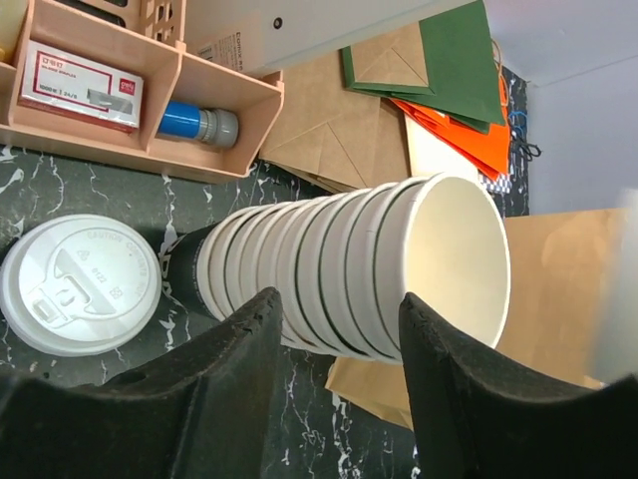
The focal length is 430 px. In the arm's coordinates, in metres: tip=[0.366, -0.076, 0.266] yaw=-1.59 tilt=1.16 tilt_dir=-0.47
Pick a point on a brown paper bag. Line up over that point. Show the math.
Brown paper bag: pixel (559, 243)
Going straight down, the gripper lands at: (139, 288)
Offset right in the image ≈ 0.292 m
Offset up in the image ≈ 0.040 m
Image right, in the arm's axes = (cos(yaw), sin(yaw)) = (cos(-1.59), sin(-1.59)) = (-0.019, -1.000)
Image up, in the arm's axes = (-sin(yaw), cos(yaw)) = (1.000, -0.019)
Move = offset right × image right + offset up × image up = 0.292 × (-0.019, -1.000) + 0.040 × (1.000, -0.019) = (0.034, -0.293) m
New position = tip + move = (0.366, -0.076) + (0.034, -0.293) = (0.400, -0.369) m
Length of the move = √(0.034² + (-0.293)²) = 0.295 m
Lined up to begin with (within 0.02 m)? 0.295 ≥ 0.02, so no
